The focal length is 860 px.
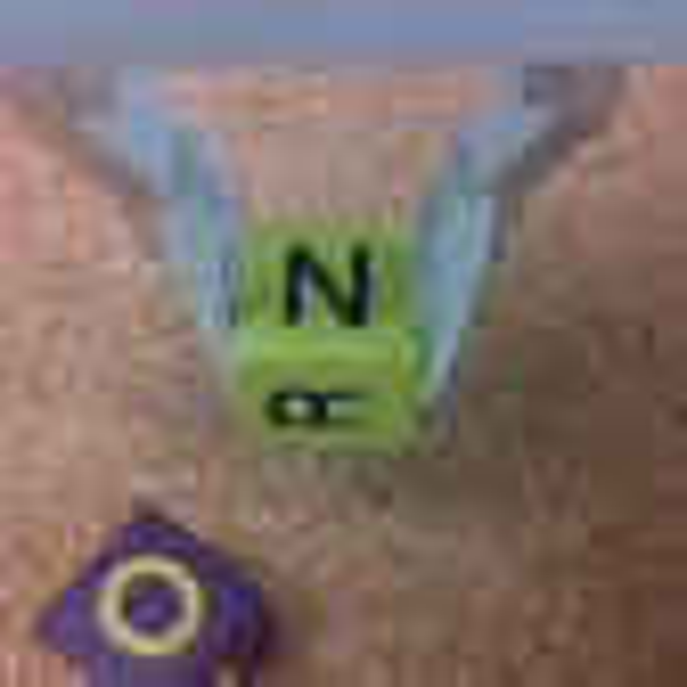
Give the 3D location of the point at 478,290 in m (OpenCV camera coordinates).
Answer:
(0.039, -0.017, 0.265)

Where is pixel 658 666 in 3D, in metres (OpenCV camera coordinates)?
(0.071, 0.075, 0.202)

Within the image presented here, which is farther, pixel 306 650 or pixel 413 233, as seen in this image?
pixel 306 650

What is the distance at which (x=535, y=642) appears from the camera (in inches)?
8.11

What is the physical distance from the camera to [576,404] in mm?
242

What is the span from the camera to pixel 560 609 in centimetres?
21.0

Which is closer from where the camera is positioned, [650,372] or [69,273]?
[650,372]

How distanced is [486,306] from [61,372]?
5.04 inches

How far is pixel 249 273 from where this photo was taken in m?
0.176

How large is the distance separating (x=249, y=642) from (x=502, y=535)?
0.071 metres

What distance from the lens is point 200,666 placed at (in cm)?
17.2

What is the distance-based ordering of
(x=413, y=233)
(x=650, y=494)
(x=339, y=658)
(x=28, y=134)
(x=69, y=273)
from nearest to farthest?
(x=413, y=233) < (x=339, y=658) < (x=650, y=494) < (x=69, y=273) < (x=28, y=134)

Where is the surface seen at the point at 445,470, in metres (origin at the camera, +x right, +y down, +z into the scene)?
(0.025, 0.034, 0.232)

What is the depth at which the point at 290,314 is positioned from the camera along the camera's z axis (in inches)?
6.74

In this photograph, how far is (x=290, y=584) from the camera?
21.6 centimetres

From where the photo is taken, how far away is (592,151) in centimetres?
29.6

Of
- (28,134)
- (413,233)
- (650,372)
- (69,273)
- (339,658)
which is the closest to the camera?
(413,233)

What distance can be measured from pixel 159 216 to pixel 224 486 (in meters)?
0.104

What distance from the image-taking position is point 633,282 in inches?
10.41

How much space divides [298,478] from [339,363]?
0.073 m

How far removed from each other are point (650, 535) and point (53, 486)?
0.157 meters

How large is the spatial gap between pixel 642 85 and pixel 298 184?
0.426ft

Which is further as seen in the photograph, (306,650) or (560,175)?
(560,175)
